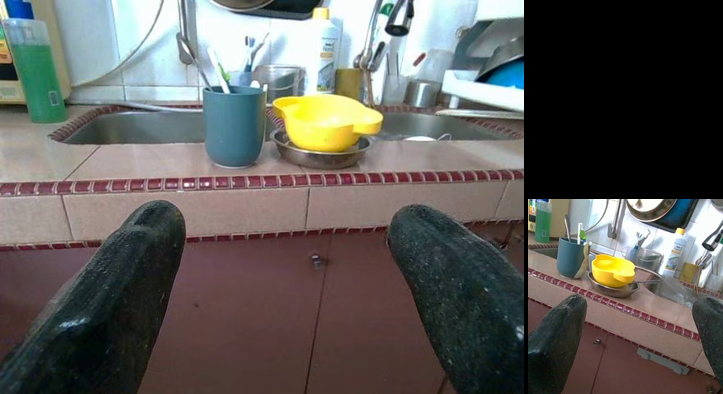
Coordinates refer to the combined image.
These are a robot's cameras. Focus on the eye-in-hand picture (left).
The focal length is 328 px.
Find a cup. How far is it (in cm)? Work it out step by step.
Position in the image: (235, 125)
Edge pixels: (204, 125), (265, 125)
Span in pixels = 265 - 204 = 61 px
True span ≈ 7.6 cm
Depth = focal length · true span / span in pixels = 328 · 7.6 / 61 = 40.9 cm
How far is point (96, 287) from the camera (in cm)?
6.0
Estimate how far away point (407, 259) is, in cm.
9.0
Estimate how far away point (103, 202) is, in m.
0.37
